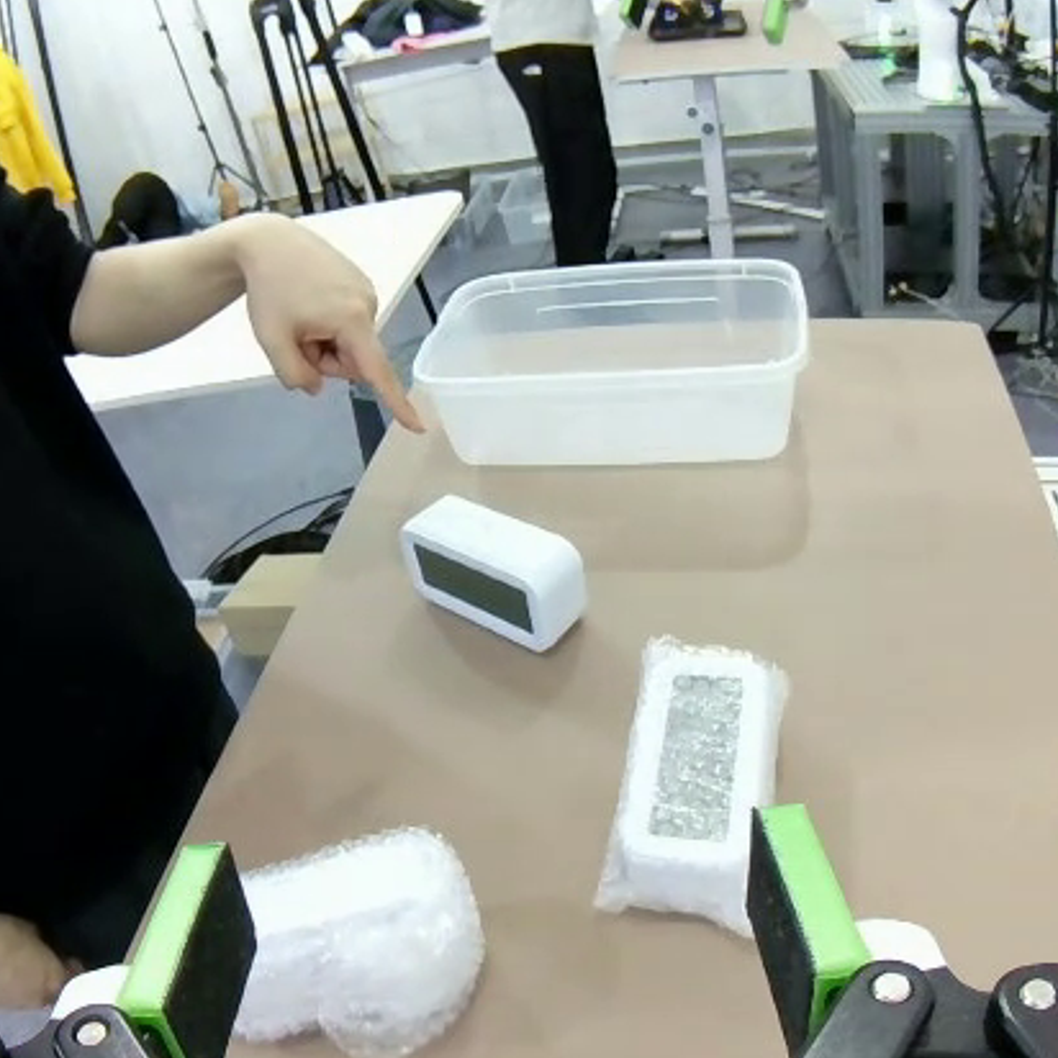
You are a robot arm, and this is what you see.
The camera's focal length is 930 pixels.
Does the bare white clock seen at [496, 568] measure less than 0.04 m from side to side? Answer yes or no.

no

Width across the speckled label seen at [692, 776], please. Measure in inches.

I'd estimate 1.6 in.

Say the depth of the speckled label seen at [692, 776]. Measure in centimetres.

That's 48.0 cm.

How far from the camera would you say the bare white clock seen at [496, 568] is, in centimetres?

Roughly 61.4 cm from the viewpoint.

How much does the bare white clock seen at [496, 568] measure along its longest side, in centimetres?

14.0 cm or so.

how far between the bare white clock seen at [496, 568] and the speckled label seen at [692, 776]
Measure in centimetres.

About 20.3 cm.

